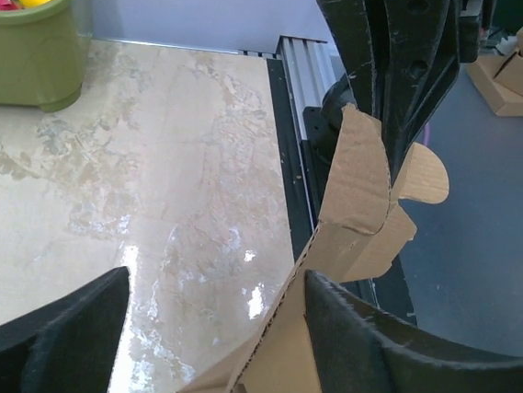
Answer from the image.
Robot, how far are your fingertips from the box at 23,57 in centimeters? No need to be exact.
45 centimetres

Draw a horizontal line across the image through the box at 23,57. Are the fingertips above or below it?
below

